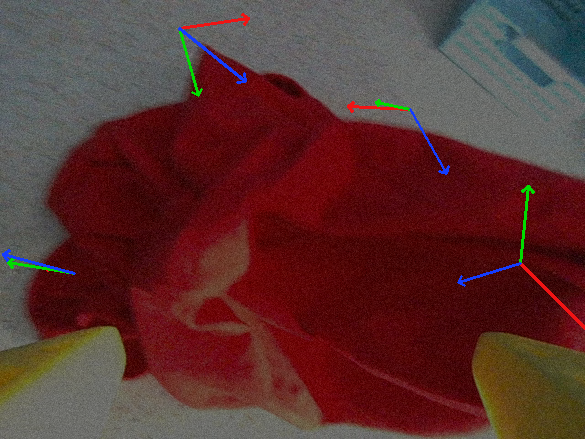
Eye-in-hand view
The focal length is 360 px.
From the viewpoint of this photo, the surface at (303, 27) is 39.1 cm away.
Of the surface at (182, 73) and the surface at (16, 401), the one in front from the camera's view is the surface at (16, 401).
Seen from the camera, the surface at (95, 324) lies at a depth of 21.2 cm.
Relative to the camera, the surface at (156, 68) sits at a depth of 30.8 cm.
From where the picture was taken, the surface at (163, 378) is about 18.7 cm away.
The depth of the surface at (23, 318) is 21.9 cm.
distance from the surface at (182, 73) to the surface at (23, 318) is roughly 22.6 cm
